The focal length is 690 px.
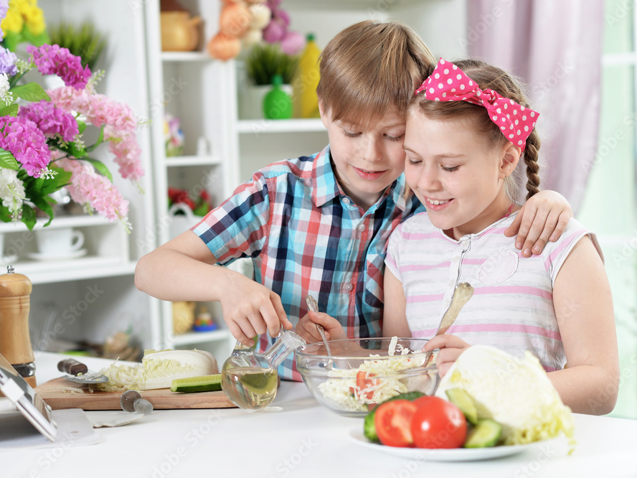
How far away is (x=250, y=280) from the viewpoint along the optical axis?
1.06m

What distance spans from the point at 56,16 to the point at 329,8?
1.14 meters

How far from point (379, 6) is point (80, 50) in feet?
4.48

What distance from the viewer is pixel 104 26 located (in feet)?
8.48

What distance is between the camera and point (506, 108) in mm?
1086

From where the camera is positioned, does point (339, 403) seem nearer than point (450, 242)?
Yes

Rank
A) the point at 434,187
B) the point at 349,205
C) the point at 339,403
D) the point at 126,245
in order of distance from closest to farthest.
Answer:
the point at 339,403, the point at 434,187, the point at 349,205, the point at 126,245

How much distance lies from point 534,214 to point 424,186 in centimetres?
19

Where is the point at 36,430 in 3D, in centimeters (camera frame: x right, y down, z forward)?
(-37, 25, 92)

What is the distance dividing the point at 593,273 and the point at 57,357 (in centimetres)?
108

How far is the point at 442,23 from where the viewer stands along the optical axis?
2.90 meters

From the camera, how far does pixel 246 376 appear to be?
0.97m

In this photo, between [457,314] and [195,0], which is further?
[195,0]

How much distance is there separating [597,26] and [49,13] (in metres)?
2.04

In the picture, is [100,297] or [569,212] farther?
[100,297]

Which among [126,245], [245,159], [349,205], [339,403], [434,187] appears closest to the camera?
[339,403]

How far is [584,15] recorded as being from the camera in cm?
244

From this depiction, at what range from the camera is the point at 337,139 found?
1.23m

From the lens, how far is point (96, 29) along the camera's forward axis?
8.61ft

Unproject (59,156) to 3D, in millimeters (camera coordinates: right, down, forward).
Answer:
(-455, -146, 1231)

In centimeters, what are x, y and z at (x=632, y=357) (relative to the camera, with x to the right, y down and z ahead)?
(123, 46, 268)

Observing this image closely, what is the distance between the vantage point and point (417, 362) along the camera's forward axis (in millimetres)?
929

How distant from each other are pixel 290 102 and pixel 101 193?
1627mm
